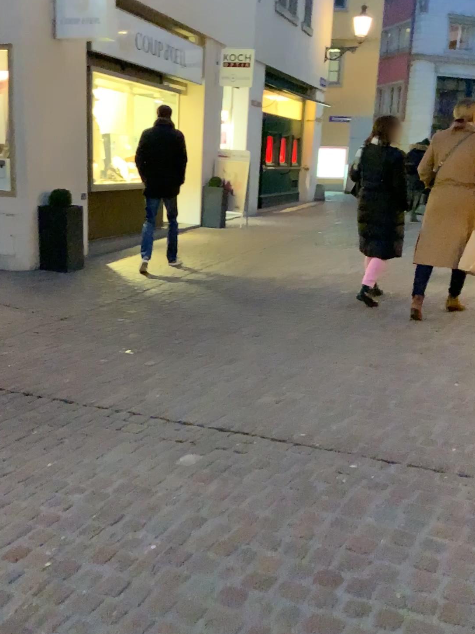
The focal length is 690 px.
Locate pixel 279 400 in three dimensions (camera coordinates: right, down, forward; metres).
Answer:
(0.22, 0.44, 3.67)

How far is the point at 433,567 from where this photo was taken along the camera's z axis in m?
2.16

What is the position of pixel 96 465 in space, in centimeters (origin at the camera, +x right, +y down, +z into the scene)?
(-60, 63, 290)

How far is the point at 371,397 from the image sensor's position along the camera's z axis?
3.70m

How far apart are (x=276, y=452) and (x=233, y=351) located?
162 centimetres

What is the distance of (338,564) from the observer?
2184 millimetres

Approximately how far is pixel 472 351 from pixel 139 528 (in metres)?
2.78

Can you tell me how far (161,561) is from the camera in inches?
87.0

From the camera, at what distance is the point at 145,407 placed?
3582 millimetres

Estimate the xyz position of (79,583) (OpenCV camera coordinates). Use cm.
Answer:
(-48, 81, 210)

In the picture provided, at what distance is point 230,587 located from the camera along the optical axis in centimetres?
207

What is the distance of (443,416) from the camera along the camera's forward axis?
3386 millimetres

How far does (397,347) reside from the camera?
460 centimetres

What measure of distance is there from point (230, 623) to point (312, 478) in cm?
94

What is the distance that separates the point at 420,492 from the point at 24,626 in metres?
1.50

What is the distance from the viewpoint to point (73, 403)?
3.64 metres
